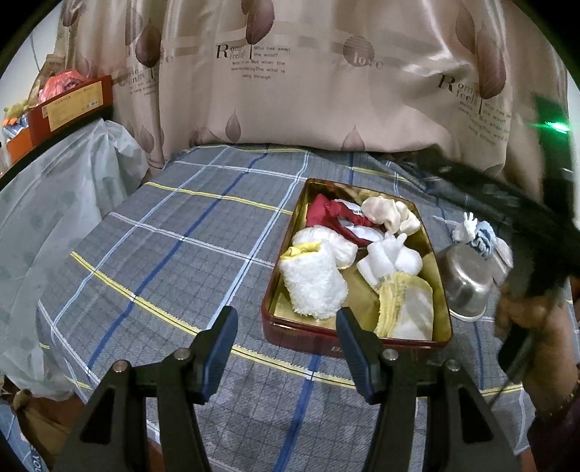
please estimate depth for the fluffy white towel roll seen at column 314, row 281
Answer:
20.1 centimeters
Depth estimate for the red headband seen at column 328, row 214, please.
Answer:
27.3 centimeters
Work out how far point column 370, row 105 is from the steel bowl seen at column 468, row 283.
Answer:
38.8 centimeters
closest to cam between the cream scrunchie seen at column 390, row 214 and the yellow cloth seen at column 406, row 309?
Answer:
The yellow cloth
How much further from the lens than point column 327, row 67 is point column 181, row 120?
Answer:
16.0 centimeters
What's the z-distance of the steel bowl seen at column 468, row 283 from the camera?
Answer:
20.9 centimeters
